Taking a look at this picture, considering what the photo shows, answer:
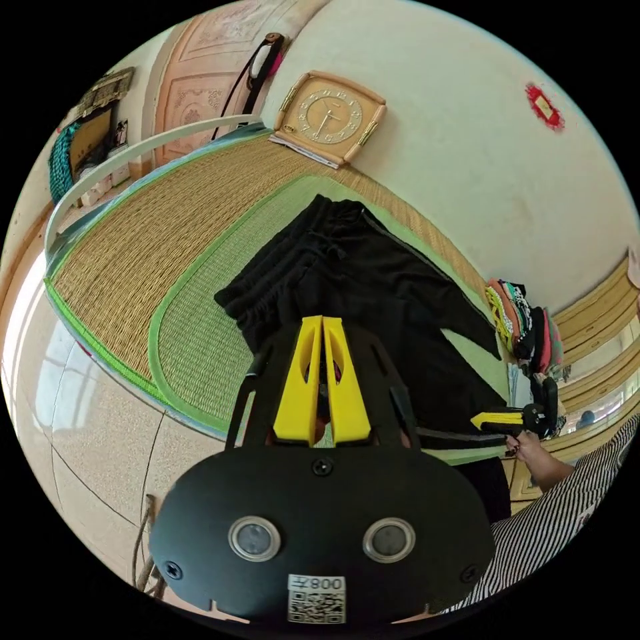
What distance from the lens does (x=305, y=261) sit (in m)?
0.35

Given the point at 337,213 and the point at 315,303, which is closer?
the point at 315,303

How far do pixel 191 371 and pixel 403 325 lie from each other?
0.42m

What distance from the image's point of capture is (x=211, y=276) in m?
0.29

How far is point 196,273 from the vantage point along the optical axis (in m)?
0.28

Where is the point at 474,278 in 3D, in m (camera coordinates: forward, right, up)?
(0.950, 0.968, 0.310)

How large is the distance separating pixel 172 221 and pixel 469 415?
0.92 meters

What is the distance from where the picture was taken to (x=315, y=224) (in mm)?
402

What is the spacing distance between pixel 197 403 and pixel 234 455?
228 millimetres

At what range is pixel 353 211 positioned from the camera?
48.0cm

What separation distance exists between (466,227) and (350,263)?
1030 mm

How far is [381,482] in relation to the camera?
0.04 meters

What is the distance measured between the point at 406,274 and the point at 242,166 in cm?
63.2

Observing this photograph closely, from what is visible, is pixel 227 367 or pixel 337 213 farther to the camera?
pixel 337 213

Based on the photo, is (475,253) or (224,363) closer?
(224,363)

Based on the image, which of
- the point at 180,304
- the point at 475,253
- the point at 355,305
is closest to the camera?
the point at 180,304

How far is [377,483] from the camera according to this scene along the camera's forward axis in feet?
0.14

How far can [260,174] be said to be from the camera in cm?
46.4

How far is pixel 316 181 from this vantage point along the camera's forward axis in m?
0.57

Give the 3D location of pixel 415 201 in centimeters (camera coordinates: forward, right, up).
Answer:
(85.4, 52.6, 71.1)

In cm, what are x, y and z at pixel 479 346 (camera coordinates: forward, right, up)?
(63.1, 65.9, -8.2)

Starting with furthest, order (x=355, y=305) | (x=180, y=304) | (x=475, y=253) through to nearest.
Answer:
(x=475, y=253), (x=355, y=305), (x=180, y=304)

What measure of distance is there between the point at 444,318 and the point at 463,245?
82.2 centimetres
